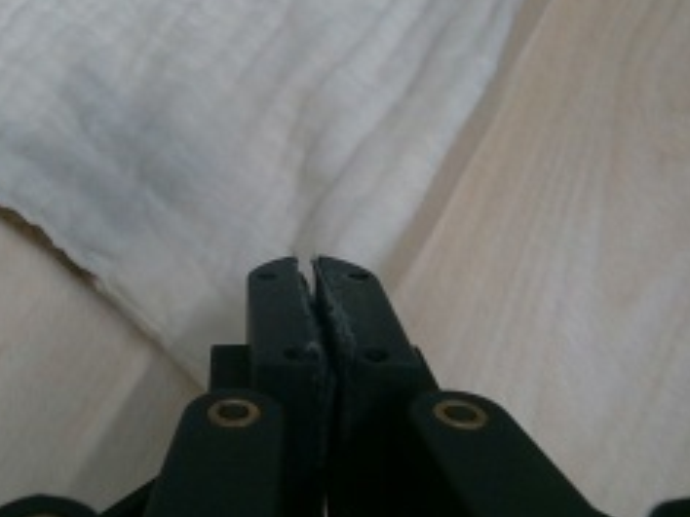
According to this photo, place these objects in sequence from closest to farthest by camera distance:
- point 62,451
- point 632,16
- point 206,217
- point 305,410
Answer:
point 305,410 → point 62,451 → point 206,217 → point 632,16

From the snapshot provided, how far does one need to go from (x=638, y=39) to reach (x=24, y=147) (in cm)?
14.6

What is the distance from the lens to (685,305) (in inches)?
5.58

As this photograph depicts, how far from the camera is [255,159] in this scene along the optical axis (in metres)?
0.137

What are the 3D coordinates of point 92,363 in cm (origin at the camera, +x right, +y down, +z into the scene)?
(-4.9, 2.0, 11.6)

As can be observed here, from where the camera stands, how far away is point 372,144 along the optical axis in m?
0.143

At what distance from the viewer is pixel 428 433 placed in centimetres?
6.9

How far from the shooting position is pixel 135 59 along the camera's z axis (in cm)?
14.1

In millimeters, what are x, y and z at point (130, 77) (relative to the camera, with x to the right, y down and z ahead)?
(-49, -41, 139)

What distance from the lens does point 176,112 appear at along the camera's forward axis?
0.138 meters

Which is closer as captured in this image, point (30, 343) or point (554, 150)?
point (30, 343)

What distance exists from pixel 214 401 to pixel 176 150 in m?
0.077

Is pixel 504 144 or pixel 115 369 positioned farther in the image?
pixel 504 144

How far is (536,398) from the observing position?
5.09 inches

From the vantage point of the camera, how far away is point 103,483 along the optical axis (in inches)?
4.32

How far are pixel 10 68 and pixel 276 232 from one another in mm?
72

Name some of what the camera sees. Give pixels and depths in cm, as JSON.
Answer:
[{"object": "cloth", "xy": [115, 109], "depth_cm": 13.6}]

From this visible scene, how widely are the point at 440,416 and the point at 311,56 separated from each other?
10.1 centimetres
